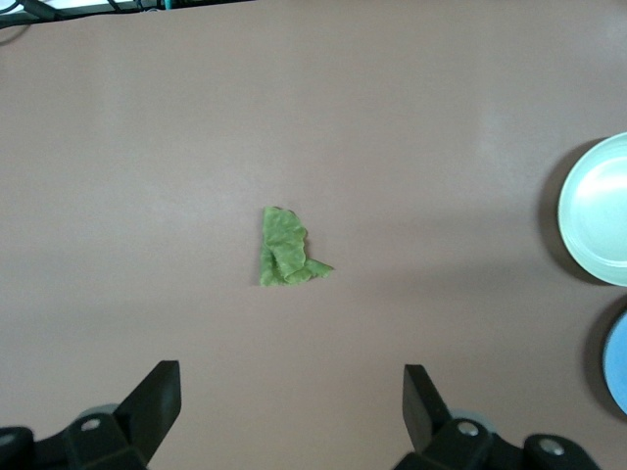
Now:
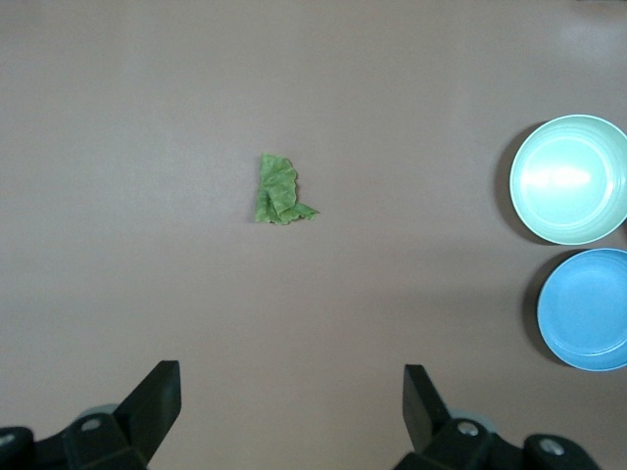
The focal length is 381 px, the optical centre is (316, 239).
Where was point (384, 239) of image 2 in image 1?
[412, 292]
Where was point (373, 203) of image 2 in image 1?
[396, 251]
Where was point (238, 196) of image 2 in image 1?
[239, 255]
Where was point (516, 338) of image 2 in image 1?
[578, 396]
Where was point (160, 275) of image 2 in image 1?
[158, 351]
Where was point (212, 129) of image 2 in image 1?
[203, 181]
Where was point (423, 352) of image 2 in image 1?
hidden
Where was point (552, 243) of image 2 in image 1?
[611, 284]
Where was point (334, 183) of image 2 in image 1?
[349, 232]
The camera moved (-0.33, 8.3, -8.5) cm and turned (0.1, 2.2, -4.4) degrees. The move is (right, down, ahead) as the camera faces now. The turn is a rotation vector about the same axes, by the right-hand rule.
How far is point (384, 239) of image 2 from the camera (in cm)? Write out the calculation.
Match in image 1: (412, 292)
Lens distortion: small
With the camera's turn undone = (412, 292) rotated by (-0.1, -2.2, 4.4) degrees = (392, 299)
Shift in y = 299 − 239 = 60 px
Pixels from centre = 299 − 239 = 60 px
Depth = (focal length × move down − pixels from centre × move ahead) / shift = (381 × 8.3 − 60 × (-8.5)) / 60 = (3162.3 − (-510)) / 60 = 3672.3 / 60 = 61.2 cm
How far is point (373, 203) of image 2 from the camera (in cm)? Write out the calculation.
Match in image 1: (396, 251)
Lens distortion: small
With the camera's turn undone = (396, 251) rotated by (-0.1, -2.2, 4.4) degrees = (380, 257)
Shift in y = 257 − 203 = 54 px
Pixels from centre = 257 − 239 = 18 px
Depth = (focal length × move down − pixels from centre × move ahead) / shift = (381 × 8.3 − 18 × (-8.5)) / 54 = (3162.3 − (-153)) / 54 = 3315.3 / 54 = 61.4 cm
